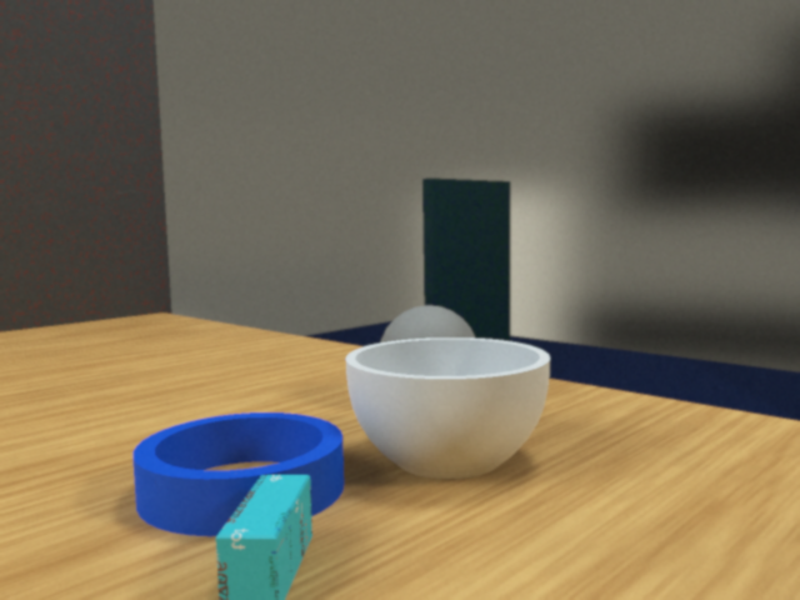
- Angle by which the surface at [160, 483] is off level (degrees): 90
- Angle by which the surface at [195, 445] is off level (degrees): 90
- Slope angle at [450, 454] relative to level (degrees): 58
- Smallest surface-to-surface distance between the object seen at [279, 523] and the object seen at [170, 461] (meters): 0.005
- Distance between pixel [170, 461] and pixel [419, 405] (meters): 0.126
